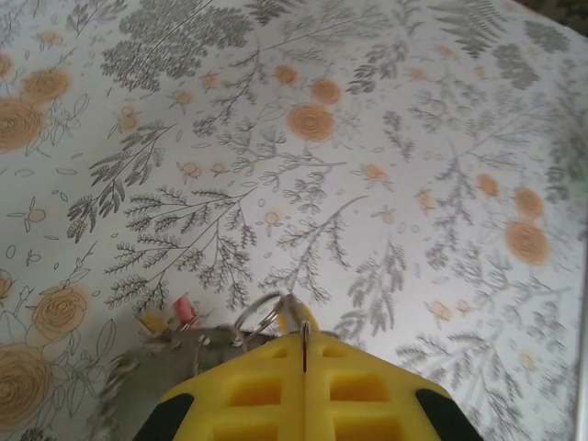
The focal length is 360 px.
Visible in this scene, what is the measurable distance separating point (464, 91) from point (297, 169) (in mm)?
208

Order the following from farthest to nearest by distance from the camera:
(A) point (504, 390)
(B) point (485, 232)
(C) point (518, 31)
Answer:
(C) point (518, 31)
(B) point (485, 232)
(A) point (504, 390)

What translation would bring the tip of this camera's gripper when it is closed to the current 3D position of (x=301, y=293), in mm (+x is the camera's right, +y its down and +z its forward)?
(1, 13, 141)

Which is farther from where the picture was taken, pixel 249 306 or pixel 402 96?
pixel 402 96

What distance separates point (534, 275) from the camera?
278mm

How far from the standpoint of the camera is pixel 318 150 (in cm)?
28.9

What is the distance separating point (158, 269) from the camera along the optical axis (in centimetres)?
22.4

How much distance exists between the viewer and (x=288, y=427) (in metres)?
0.06

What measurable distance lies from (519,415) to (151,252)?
25.9 cm

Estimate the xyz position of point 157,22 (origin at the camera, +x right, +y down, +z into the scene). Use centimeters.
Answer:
(-12.5, -17.7, 31.6)

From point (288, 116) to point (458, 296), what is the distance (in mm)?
192

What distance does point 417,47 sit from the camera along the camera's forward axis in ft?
1.23

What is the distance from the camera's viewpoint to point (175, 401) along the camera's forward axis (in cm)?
6.3

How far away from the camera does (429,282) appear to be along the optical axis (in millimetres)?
257

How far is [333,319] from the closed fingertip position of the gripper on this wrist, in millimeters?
143

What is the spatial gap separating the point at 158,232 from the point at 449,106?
0.29 meters

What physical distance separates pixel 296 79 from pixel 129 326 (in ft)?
0.79

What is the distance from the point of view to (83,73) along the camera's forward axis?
0.28 meters

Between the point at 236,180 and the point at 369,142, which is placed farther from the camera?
the point at 369,142

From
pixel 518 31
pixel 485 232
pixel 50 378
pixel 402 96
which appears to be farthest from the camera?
pixel 518 31

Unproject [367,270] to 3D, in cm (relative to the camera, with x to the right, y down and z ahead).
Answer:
(5.0, 3.5, 25.2)

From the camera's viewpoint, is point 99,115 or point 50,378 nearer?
point 50,378

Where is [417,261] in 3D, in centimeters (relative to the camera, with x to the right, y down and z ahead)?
(8.9, 3.0, 26.3)

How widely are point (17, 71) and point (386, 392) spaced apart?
0.34 metres

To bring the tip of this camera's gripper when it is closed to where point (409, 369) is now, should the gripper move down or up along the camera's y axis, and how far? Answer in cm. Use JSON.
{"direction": "down", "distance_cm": 6.1}

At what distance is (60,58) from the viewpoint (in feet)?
0.91

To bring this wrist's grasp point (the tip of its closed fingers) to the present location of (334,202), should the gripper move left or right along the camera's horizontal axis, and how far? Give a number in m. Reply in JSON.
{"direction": "right", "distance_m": 0.027}
